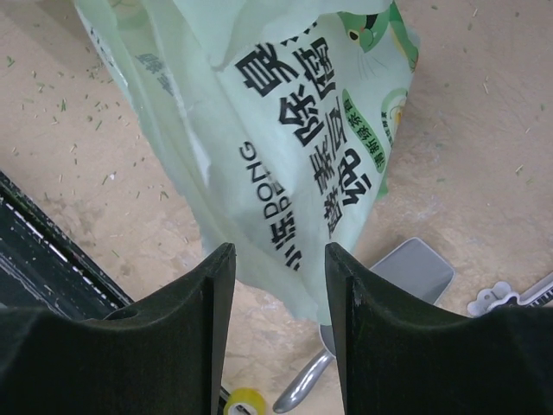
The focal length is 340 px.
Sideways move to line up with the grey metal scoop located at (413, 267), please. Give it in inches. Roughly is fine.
5 in to the right
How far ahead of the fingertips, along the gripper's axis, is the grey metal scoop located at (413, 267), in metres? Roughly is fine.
0.08 m
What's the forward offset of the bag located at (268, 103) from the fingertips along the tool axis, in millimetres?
49 mm
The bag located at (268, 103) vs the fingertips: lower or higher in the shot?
higher
